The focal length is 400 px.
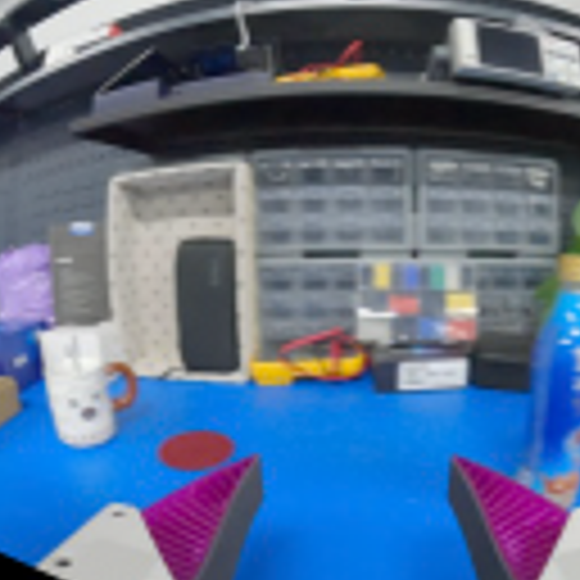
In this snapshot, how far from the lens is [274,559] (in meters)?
0.191

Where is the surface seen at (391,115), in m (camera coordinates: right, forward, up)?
(0.159, 0.594, 0.290)

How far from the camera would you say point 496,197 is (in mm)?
623

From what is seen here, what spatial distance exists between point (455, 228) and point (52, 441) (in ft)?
2.203

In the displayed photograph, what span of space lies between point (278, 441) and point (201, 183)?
378mm

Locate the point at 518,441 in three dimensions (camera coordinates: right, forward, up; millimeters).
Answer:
(201, 293, -137)

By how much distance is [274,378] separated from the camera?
489mm

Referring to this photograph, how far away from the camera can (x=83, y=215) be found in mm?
853

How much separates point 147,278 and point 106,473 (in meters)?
0.357

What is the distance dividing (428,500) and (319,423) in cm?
15.3

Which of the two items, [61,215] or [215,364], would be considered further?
[61,215]

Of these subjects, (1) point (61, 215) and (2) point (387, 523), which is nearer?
(2) point (387, 523)

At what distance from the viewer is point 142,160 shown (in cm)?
80.1

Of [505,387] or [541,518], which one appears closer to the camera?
[541,518]

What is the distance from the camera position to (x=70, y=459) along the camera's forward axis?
0.293 metres

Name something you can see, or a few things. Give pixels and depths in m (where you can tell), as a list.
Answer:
- handle (124, 387)
- blue-topped bench (342, 505): 0.242 m
- small flat red disc (201, 455): 0.315 m

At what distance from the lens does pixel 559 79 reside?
42.2 cm

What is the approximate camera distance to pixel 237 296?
0.512 metres
